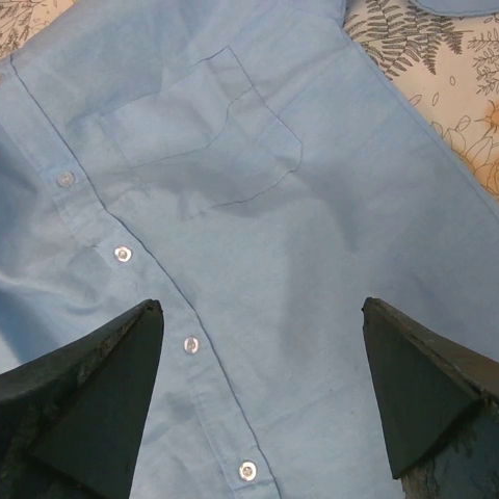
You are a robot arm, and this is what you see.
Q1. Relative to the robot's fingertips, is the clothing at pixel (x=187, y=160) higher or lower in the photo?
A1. In the photo, the clothing at pixel (x=187, y=160) appears higher than the robot's fingertips.

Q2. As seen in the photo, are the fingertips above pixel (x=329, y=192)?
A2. No.

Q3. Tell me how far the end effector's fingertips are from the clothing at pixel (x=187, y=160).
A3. Close to 0.212 meters.

